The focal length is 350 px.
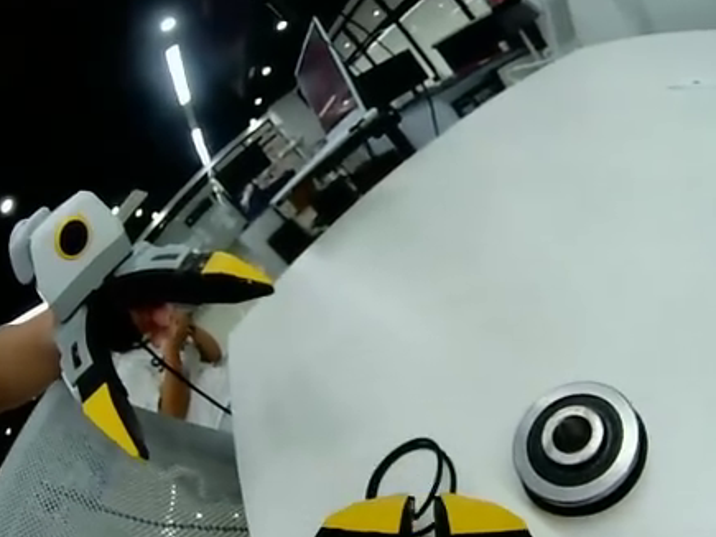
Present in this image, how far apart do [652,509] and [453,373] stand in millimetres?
115

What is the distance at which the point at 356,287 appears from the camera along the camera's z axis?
0.322 metres

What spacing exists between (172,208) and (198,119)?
136.3cm

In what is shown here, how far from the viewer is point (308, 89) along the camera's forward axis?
835 mm

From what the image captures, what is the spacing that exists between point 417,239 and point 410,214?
70mm

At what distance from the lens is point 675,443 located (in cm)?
6.5

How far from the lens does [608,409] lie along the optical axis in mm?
77

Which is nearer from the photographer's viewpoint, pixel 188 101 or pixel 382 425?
pixel 382 425

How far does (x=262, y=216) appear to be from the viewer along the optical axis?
359.1 cm

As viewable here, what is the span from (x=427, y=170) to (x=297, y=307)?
0.263 metres

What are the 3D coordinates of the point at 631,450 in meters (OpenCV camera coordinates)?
(0.074, 0.049, 0.064)

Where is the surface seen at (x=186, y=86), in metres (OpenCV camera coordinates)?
(-1.636, -1.700, 2.625)

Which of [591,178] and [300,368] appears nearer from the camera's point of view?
[591,178]

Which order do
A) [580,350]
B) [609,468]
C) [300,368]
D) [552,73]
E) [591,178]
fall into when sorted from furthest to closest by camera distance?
[552,73]
[300,368]
[591,178]
[580,350]
[609,468]

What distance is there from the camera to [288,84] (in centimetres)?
434.2

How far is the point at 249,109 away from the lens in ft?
14.285

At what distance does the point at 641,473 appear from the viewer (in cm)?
6.3

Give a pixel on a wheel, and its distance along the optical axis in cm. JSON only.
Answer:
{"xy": [580, 443], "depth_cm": 7.6}
